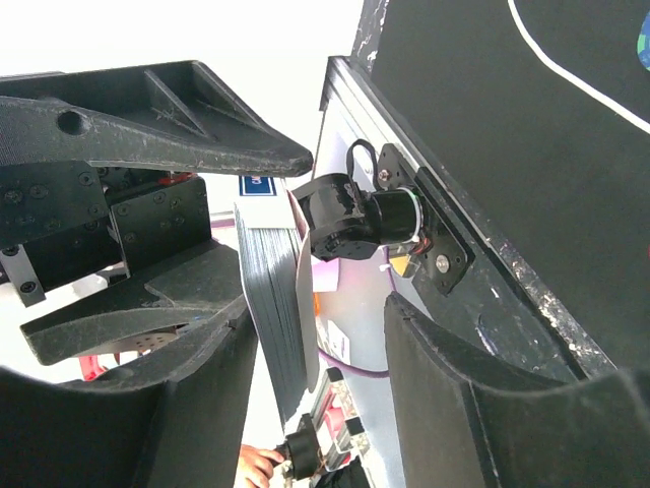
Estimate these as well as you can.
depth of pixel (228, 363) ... 4 inches
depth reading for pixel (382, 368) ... 25 inches
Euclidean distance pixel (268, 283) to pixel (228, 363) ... 1 inch
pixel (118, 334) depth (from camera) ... 7 inches
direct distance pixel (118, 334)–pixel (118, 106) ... 4 inches
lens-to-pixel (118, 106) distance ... 6 inches
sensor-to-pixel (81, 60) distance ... 20 inches
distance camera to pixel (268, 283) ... 4 inches
